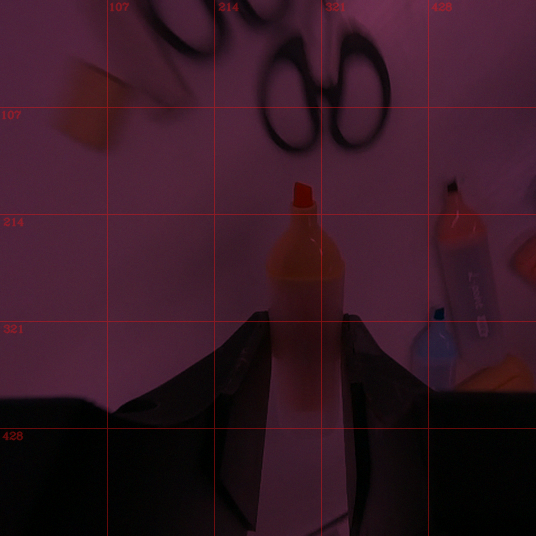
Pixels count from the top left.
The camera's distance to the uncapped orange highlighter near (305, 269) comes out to 0.127 m.
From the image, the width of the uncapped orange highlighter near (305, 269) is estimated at 0.023 m.
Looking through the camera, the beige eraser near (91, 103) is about 0.193 m away.
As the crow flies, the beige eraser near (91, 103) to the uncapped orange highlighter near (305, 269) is 0.140 m.
